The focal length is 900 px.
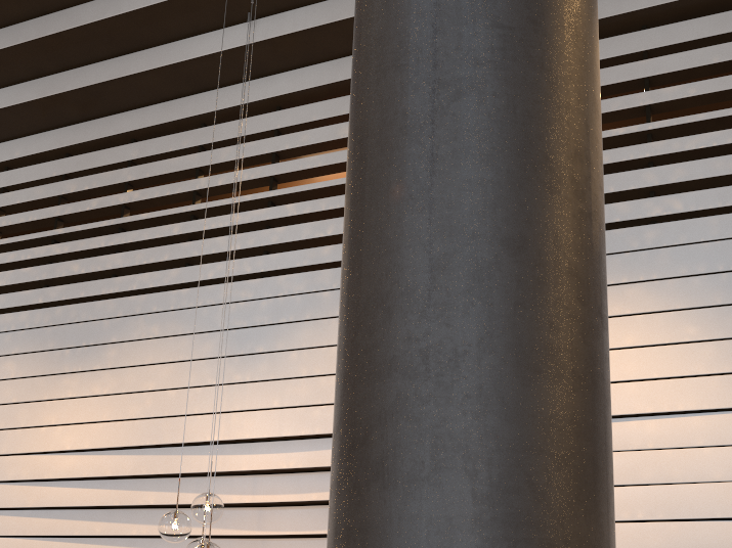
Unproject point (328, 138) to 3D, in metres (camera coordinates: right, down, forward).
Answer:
(-0.24, -0.86, 6.03)

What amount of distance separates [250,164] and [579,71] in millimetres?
5173

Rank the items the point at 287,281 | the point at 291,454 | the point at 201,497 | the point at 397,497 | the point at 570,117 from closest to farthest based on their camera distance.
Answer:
the point at 397,497
the point at 570,117
the point at 201,497
the point at 291,454
the point at 287,281

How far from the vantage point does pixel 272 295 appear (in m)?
5.62

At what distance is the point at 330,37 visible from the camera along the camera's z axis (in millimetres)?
5975

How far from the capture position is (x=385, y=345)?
112cm

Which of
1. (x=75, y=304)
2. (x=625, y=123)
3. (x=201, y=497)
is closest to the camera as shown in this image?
(x=201, y=497)

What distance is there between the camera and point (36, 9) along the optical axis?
6.42 metres

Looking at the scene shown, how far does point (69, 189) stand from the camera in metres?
6.80

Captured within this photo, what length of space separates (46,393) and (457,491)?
18.1ft

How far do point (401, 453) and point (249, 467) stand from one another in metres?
4.37

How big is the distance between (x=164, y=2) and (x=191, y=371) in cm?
234

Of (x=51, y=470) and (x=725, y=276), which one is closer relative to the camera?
(x=725, y=276)

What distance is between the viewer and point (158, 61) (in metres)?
6.33

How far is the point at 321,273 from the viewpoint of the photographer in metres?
5.54

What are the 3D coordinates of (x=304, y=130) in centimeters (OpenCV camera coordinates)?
(-41, -94, 626)

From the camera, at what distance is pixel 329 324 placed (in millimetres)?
5378

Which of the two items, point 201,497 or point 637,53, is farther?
point 637,53

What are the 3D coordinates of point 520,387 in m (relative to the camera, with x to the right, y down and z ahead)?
(0.18, 0.13, 1.05)

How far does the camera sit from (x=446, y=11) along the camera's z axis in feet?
4.20

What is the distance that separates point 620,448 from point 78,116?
4.62m

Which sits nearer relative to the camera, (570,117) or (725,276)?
(570,117)

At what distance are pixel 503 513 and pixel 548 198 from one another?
0.41 metres
